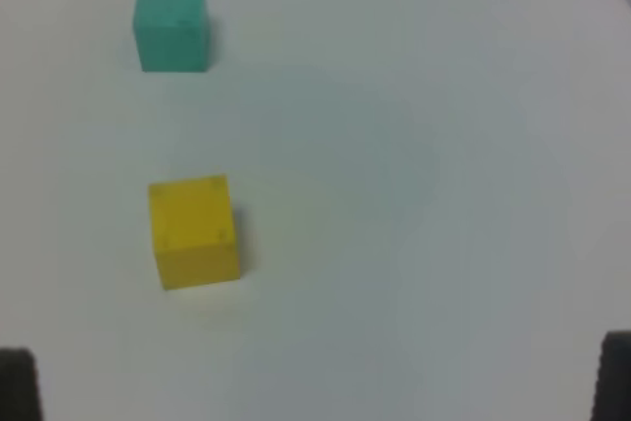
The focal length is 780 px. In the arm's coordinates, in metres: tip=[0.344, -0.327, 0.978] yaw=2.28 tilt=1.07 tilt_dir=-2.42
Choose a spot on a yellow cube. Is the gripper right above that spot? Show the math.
Yellow cube: pixel (194, 231)
Where the gripper would land: below the picture
Offset right in the picture: about -0.051 m
Offset up in the picture: about 0.171 m
Picture right, in the arm's axes = (cos(yaw), sin(yaw)) = (cos(2.28), sin(2.28)) = (-0.651, 0.759)
Picture up, in the arm's axes = (-sin(yaw), cos(yaw)) = (-0.759, -0.651)
Move = offset right * picture right + offset up * picture up = -0.051 * (-0.651, 0.759) + 0.171 * (-0.759, -0.651) = (-0.097, -0.150) m
Goal = tip + move = (0.344, -0.327) + (-0.097, -0.150) = (0.247, -0.477) m
Length of the move = sqrt((-0.097)^2 + (-0.150)^2) = 0.179 m
Lined up (within 0.02 m)? 0.179 >= 0.02, so no
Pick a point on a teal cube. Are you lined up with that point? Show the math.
Teal cube: pixel (172, 26)
Where the gripper would land: below the picture
Offset right in the picture: about -0.071 m
Offset up in the picture: about 0.315 m
Picture right, in the arm's axes = (cos(yaw), sin(yaw)) = (cos(2.28), sin(2.28)) = (-0.651, 0.759)
Picture up, in the arm's axes = (-sin(yaw), cos(yaw)) = (-0.759, -0.651)
Move = offset right * picture right + offset up * picture up = -0.071 * (-0.651, 0.759) + 0.315 * (-0.759, -0.651) = (-0.193, -0.259) m
Goal = tip + move = (0.344, -0.327) + (-0.193, -0.259) = (0.151, -0.586) m
Length of the move = sqrt((-0.193)^2 + (-0.259)^2) = 0.323 m
Lined up (within 0.02 m)? 0.323 >= 0.02, so no
